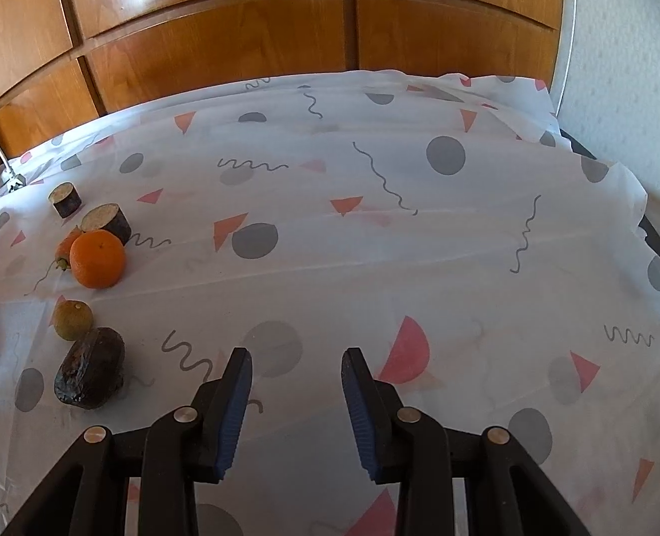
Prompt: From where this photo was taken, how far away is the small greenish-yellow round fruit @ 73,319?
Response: 5.2 inches

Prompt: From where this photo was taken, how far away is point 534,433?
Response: 4.4 inches

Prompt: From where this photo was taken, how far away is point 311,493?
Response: 4.0 inches

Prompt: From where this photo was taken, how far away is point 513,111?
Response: 12.0 inches

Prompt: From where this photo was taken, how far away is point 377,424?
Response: 2.9 inches

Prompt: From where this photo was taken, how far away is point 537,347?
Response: 5.6 inches

